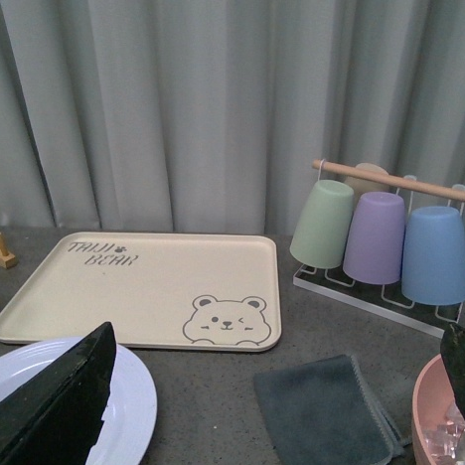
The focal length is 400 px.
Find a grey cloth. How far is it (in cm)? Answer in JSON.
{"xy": [323, 413], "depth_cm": 39.7}
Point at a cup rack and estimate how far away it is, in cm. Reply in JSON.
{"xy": [372, 305], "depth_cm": 54.6}
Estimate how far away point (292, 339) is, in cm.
50.4
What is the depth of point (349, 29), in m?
0.586
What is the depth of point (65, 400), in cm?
7.5
